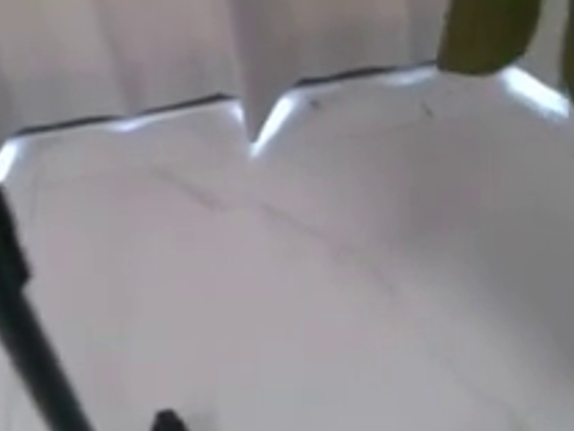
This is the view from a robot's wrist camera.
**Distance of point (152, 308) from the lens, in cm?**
around 106.5 centimetres

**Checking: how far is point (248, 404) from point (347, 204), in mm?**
around 311 millimetres

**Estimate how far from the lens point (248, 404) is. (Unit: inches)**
around 37.9 inches

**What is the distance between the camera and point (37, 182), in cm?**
around 124.2 centimetres

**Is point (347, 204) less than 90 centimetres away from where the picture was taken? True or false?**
false

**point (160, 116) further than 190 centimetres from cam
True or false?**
false

